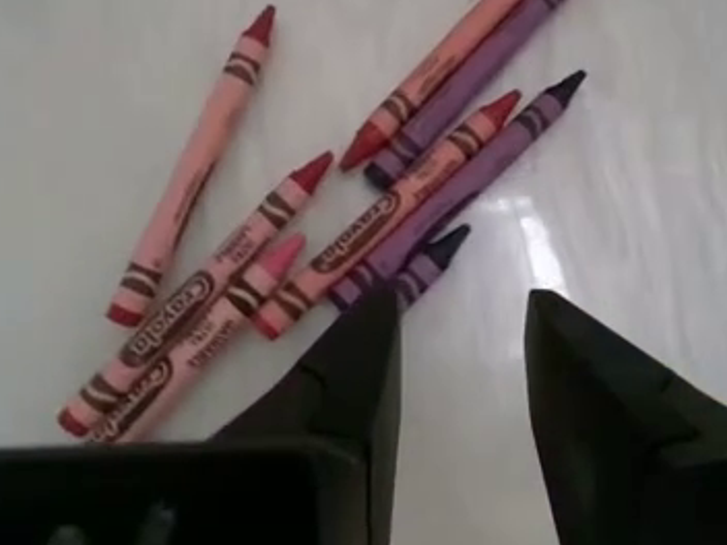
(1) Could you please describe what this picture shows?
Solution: Several red, pink and purple crayons in paper wrappers lie scattered on a shiny white surface, with the black fingers of a gripper in the foreground.
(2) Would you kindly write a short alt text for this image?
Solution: Wrapped crayons in reds and purples lie on a glossy white surface near a black gripper.
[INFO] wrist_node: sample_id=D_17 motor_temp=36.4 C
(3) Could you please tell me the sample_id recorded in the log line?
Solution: The sample_id in the log line is D_17.
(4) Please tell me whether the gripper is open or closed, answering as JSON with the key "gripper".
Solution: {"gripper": "open"}
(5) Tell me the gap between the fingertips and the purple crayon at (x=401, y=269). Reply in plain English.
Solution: Right now, the purple crayon at (x=401, y=269) is 6.3 centimeters from the gripper tips.
